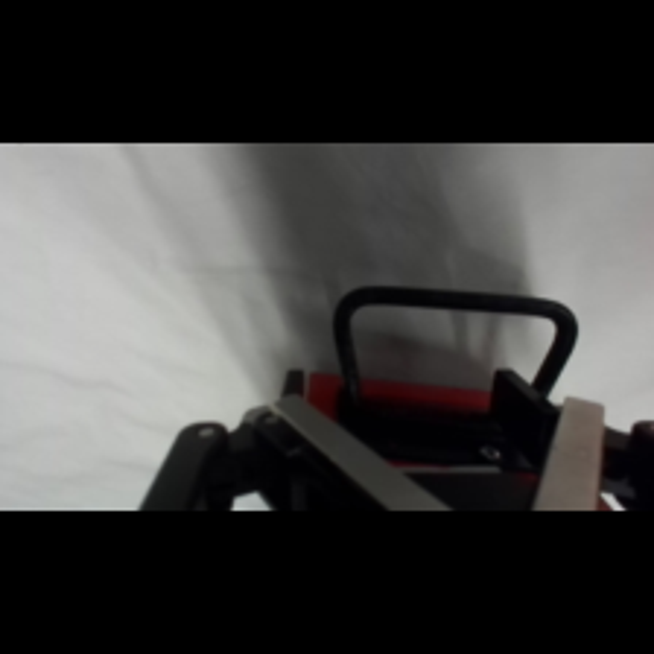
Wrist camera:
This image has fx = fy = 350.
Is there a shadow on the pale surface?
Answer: Yes, a dark one.
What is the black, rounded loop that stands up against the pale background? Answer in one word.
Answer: Handle
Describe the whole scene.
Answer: A black loop handle stands up from a red and black object near the bottom of the view. Parts of a gripper with black links and flat grey fingers reach in from the lower edge. Behind them is a pale, slightly wrinkled surface with a dark shadow across it.
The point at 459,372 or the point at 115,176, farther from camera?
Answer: point at 459,372
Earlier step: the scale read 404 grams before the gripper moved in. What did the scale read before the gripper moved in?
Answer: The scale read 404 grams.
